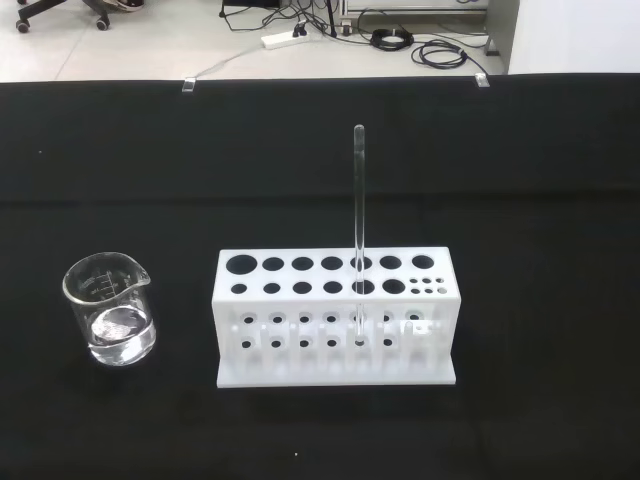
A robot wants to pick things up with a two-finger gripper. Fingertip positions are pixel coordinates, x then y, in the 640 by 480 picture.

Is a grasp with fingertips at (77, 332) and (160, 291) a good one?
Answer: Yes

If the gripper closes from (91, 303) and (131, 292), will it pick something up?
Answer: No

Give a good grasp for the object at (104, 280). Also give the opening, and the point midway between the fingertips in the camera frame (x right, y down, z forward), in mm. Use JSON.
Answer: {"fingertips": [[61, 314], [158, 282]], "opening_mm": 90, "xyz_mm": [-200, 54, 582]}

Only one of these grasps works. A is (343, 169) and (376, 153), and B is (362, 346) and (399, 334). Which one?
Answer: A

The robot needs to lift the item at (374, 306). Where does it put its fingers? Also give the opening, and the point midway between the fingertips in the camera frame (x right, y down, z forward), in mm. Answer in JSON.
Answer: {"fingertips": [[336, 162], [377, 165]], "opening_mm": 33, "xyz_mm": [28, -62, 492]}

